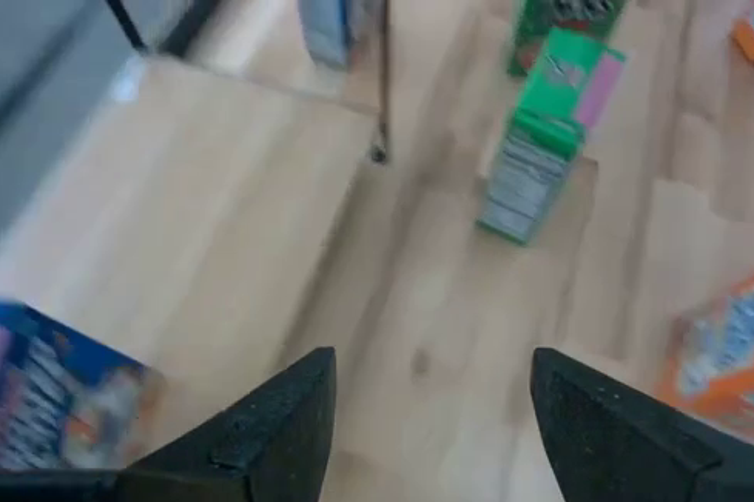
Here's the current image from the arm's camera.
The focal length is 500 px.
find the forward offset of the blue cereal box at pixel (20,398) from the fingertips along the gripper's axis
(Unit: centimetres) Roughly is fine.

5

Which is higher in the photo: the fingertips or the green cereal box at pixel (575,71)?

The green cereal box at pixel (575,71)

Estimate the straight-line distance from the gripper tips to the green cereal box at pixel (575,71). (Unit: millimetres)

221

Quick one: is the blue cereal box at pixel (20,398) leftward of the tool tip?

Yes

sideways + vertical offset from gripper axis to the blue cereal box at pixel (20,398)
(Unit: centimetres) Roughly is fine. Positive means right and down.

(-14, 4)

